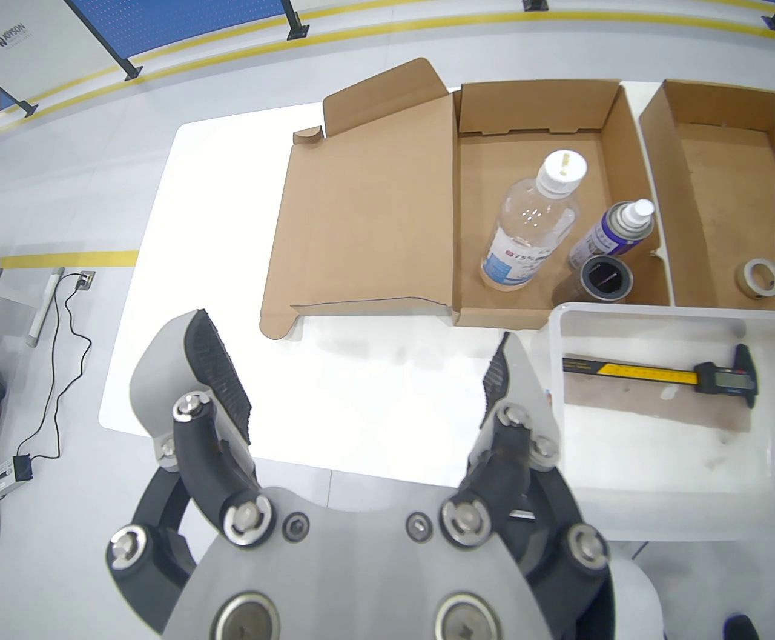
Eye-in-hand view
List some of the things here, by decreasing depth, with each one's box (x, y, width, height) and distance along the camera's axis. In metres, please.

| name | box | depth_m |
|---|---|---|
| open cardboard box | [260, 59, 409, 280] | 0.377 |
| dark cylindrical container | [552, 256, 81, 50] | 0.296 |
| clear plastic bottle | [480, 150, 107, 142] | 0.236 |

